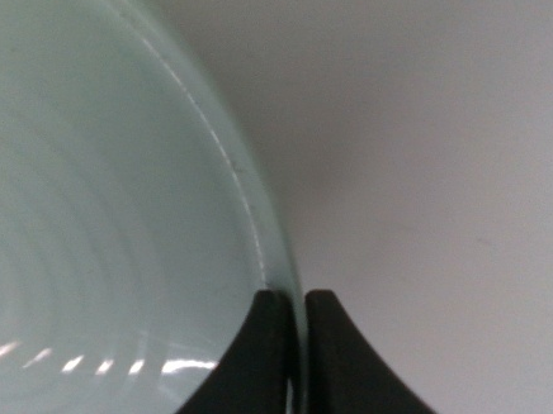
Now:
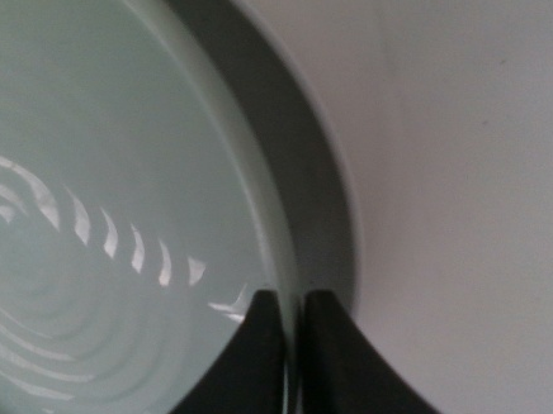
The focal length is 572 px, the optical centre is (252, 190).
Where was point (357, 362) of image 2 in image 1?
on the gripper
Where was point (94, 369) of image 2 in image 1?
out of view
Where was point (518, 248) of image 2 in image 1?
out of view
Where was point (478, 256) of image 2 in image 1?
out of view
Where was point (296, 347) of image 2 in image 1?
on the gripper
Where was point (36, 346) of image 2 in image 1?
out of view
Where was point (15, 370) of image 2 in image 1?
out of view
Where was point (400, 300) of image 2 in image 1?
out of view
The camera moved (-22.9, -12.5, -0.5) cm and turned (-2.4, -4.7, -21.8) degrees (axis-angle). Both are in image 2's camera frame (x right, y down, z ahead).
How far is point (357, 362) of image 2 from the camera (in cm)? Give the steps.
Same point in image 1: it moves with the camera, so can't triangulate
Depth by eye ≈ 8.8 cm
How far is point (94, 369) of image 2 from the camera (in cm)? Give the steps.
Same point in image 1: out of view, so can't triangulate
Depth by eye ≈ 17.6 cm
